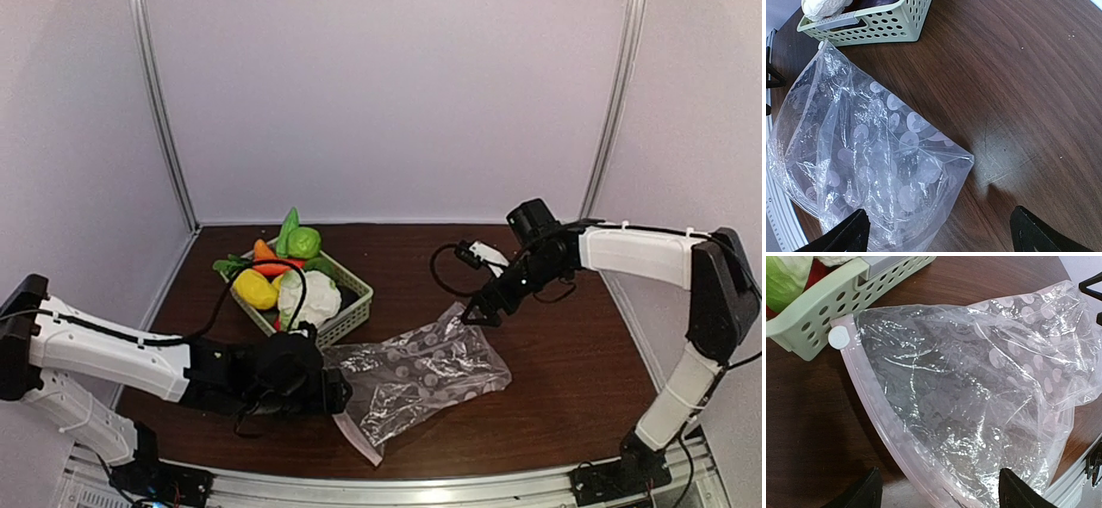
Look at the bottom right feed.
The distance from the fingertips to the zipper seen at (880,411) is six centimetres.
